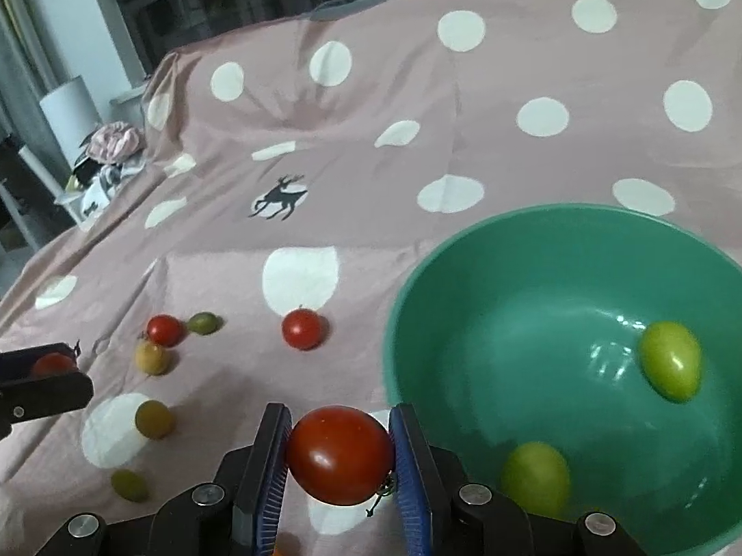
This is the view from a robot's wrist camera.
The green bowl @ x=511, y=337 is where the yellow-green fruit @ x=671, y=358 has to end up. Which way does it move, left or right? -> left
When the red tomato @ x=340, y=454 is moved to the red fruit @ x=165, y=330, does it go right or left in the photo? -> left
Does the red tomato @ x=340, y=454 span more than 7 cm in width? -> no
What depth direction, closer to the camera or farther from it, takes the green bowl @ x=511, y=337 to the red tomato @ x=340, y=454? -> closer
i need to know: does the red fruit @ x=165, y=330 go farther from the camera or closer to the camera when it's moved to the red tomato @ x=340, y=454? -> closer
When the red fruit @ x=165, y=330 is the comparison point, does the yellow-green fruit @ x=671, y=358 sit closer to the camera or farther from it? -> closer
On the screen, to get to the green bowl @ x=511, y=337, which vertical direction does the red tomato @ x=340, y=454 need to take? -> up
